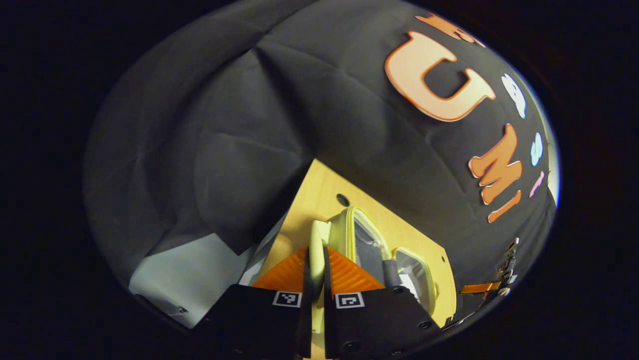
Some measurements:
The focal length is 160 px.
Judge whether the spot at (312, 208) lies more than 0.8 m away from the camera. No
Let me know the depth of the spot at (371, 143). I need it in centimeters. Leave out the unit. 48.9
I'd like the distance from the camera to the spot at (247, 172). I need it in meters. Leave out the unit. 0.539
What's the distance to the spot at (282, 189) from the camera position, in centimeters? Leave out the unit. 66.3
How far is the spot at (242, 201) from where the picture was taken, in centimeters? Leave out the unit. 61.2
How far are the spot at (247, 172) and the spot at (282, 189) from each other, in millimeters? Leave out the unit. 179
